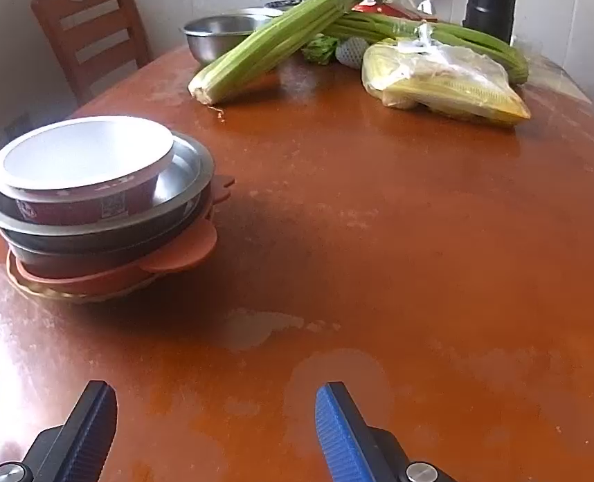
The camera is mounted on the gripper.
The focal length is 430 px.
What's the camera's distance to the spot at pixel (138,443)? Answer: From the viewpoint of this photo, the spot at pixel (138,443) is 17.8 cm away.
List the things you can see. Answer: Table, stacked bowls, metal bowl, green stalks, plastic bag, wooden chair, gripper fingers
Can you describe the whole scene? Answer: A glossy reddish-brown table fills most of the view, with a stack of bowls and other dishware on its left side. Long green stalks, a metal bowl and a clear plastic bag with something yellow inside sit at the far end. A wooden chair stands behind the table at the upper left, and two gripper fingers reach in from the bottom.
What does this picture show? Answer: It shows a reddish-brown wooden table with a stack of bowls on the left and green vegetables at the far end, seen from behind two gripper fingers.
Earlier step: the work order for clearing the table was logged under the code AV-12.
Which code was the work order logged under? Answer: The work order was logged under the code AV-12.
